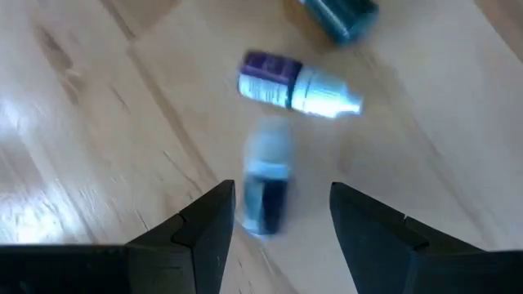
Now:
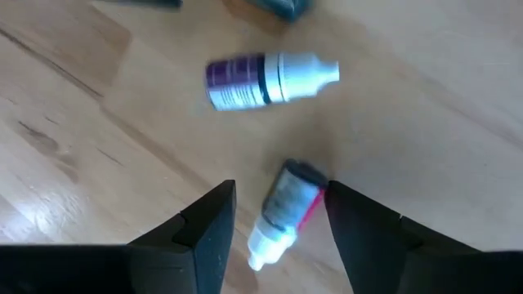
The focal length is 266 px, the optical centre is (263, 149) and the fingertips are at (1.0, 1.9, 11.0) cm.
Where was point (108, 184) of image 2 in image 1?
[105, 120]
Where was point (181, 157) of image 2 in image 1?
[186, 123]
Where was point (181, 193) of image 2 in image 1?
[176, 160]
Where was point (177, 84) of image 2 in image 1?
[212, 58]
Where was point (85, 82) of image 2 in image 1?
[123, 17]
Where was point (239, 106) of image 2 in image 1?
[260, 98]
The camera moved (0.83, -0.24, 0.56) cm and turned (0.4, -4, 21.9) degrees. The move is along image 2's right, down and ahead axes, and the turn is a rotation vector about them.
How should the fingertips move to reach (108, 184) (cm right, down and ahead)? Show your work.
Match in image 1: (105, 120)
Lens distortion: small
Corrected for the turn = (105, 120) rotated by (-0.4, 4, -21.9) degrees = (130, 178)
Shift in x = 130 - 108 = 22 px
Pixels from centre = 130 - 263 = -133 px
Depth = (focal length * move right - pixels from centre * move ahead) / shift = (266 * 0.83 - (-133) * 0.56) / 22 = (220.78 - (-74.48)) / 22 = 295.26 / 22 = 13.4 cm
Right of the camera = (x - centre x) * depth / focal length = (108 - 263) * 13.4 / 266 = -7.8 cm
Down from the camera = (y - centre y) * depth / focal length = (184 - 149) * 13.4 / 266 = 1.8 cm
From the fingertips = (right, down, depth) - fingertips = (-7.8, 1.8, 13.4) - (1.0, 1.9, 11.0) = (-8.8, -0.1, 2.4) cm
If I closed now, would that point be between the fingertips? no
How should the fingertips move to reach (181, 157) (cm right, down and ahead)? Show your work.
Match in image 1: (186, 123)
Lens distortion: small
Corrected for the turn = (186, 123) rotated by (-0.4, 4, -21.9) degrees = (202, 152)
Shift in x = 202 - 181 = 21 px
Pixels from centre = 202 - 263 = -61 px
Depth = (focal length * move right - pixels from centre * move ahead) / shift = (266 * 0.83 - (-61) * 0.56) / 21 = (220.78 - (-34.16)) / 21 = 254.94 / 21 = 12.1 cm
Right of the camera = (x - centre x) * depth / focal length = (181 - 263) * 12.1 / 266 = -3.7 cm
Down from the camera = (y - centre y) * depth / focal length = (157 - 149) * 12.1 / 266 = 0.4 cm
From the fingertips = (right, down, depth) - fingertips = (-3.7, 0.4, 12.1) - (1.0, 1.9, 11.0) = (-4.7, -1.5, 1.1) cm
If I closed now, would that point be between the fingertips? no
